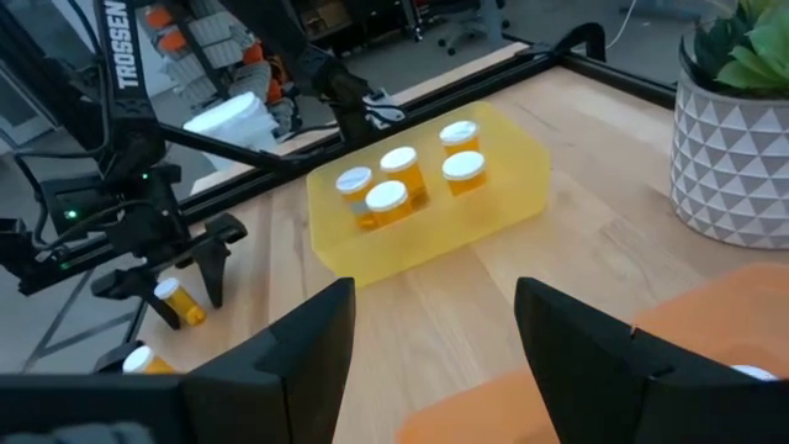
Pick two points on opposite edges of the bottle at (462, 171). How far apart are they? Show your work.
Real size ≈ 4.0 cm
Edge pixels: (447, 178), (484, 163)
Apparent size = √((484 − 447)² + (178 − 163)²) = 40 px
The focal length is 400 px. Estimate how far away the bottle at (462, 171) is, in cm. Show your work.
Distance = focal length × real size / apparent size = 400 × 4.0 / 40 = 40.0 cm
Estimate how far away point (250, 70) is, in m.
2.809
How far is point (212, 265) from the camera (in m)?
0.482
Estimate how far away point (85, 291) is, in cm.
240.3
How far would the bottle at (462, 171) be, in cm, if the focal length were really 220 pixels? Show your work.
Distance = focal length × real size / apparent size = 220 × 4.0 / 40 = 22.0 cm
